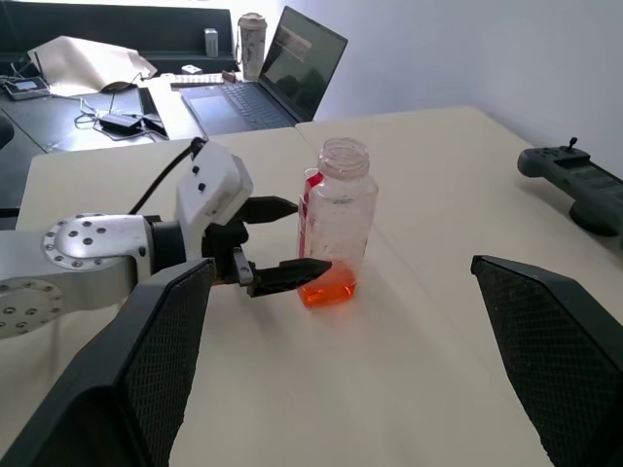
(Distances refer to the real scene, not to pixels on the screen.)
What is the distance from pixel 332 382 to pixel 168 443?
0.257 m

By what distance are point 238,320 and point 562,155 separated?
488 mm

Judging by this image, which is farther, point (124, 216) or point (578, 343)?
point (124, 216)

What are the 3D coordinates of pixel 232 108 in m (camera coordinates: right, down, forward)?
(-0.199, -0.327, 0.992)

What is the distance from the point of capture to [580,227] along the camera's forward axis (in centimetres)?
49.9

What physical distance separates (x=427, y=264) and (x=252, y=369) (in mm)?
225

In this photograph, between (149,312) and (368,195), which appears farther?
(368,195)

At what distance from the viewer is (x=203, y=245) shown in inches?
11.38

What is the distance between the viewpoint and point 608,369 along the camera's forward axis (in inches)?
2.38

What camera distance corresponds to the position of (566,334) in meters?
0.067

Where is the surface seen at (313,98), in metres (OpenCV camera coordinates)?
(0.013, -0.323, 0.911)

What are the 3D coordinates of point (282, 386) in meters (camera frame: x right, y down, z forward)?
(-0.020, 0.121, 0.303)

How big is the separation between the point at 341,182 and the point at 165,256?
0.141 m

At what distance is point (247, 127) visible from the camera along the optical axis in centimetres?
92.3

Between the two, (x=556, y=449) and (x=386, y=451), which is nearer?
(x=556, y=449)

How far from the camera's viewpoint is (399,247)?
1.446 feet

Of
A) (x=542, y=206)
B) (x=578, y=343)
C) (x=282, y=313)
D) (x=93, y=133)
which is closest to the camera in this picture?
(x=578, y=343)

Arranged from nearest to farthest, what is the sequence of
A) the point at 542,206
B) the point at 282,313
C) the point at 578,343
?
1. the point at 578,343
2. the point at 282,313
3. the point at 542,206

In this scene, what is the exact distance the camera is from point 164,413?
68 millimetres

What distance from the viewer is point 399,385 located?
1.022 feet

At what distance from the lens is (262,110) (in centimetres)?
99.6

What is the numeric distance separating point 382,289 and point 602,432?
1.091 feet
